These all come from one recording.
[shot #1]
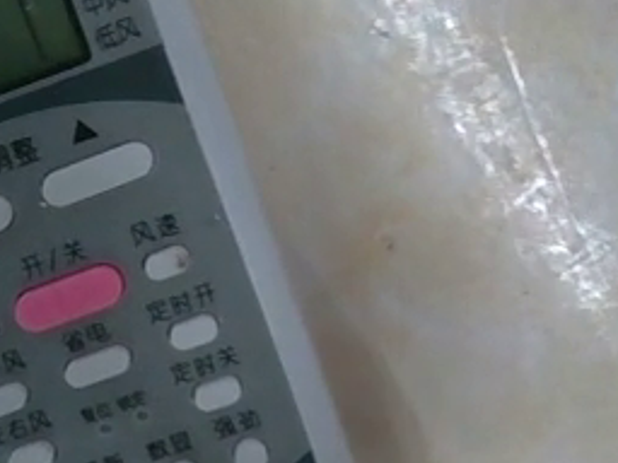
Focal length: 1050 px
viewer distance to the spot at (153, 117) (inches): 5.1
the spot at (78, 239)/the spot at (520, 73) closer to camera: spot at (78, 239)
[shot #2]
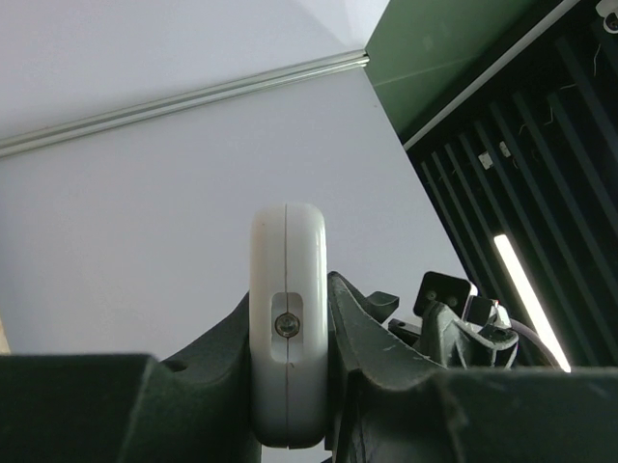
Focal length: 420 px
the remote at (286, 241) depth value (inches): 3.5
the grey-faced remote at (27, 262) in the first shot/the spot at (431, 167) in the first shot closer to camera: grey-faced remote at (27, 262) in the first shot
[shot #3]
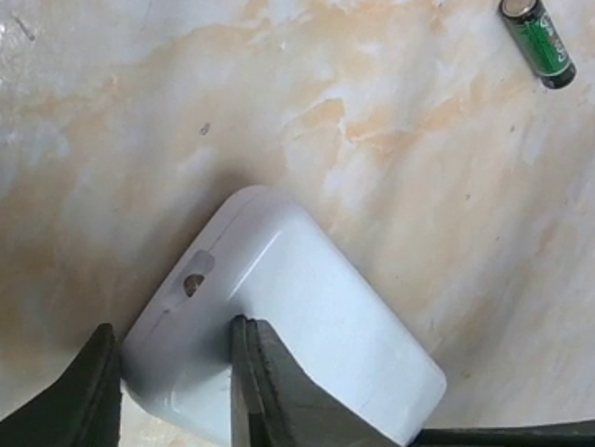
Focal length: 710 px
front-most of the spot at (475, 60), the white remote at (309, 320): white remote at (309, 320)
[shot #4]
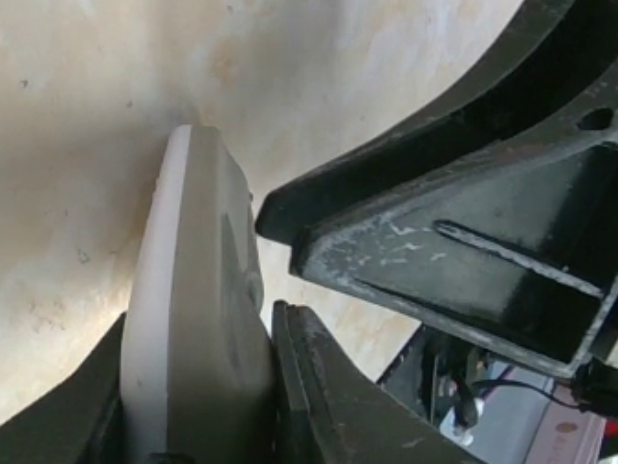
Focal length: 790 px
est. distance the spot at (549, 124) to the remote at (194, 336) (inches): 5.2
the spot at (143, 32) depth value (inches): 7.7
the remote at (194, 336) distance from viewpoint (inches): 4.1
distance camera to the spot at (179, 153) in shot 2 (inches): 36.4
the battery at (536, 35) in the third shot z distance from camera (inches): 8.3
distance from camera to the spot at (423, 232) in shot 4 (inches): 7.9
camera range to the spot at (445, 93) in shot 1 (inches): 5.9
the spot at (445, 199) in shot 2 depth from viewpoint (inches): 110.4
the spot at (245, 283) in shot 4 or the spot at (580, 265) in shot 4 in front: spot at (245, 283) in shot 4
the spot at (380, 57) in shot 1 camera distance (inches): 5.8
